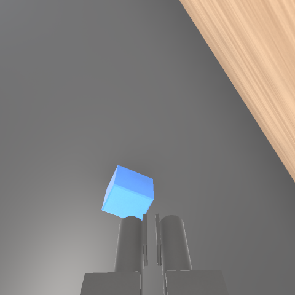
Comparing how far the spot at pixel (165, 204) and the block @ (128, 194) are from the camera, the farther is the spot at pixel (165, 204).
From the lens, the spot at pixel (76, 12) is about 197 mm away.
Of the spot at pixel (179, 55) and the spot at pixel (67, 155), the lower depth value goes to the spot at pixel (179, 55).
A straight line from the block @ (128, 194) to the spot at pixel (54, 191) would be 83 mm long.
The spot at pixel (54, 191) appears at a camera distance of 257 mm.
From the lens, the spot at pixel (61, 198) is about 260 mm away.
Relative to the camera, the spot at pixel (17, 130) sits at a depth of 233 mm.
